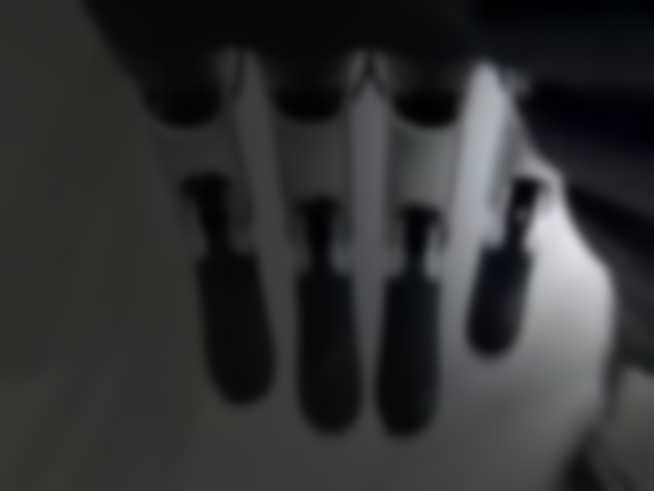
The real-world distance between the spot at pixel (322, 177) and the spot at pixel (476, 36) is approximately 7 centimeters.
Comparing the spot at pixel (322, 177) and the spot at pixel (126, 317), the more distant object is the spot at pixel (126, 317).
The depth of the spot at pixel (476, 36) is 7 centimeters.
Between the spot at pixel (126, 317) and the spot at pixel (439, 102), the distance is 17 centimeters.
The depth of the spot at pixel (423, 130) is 12 centimeters.
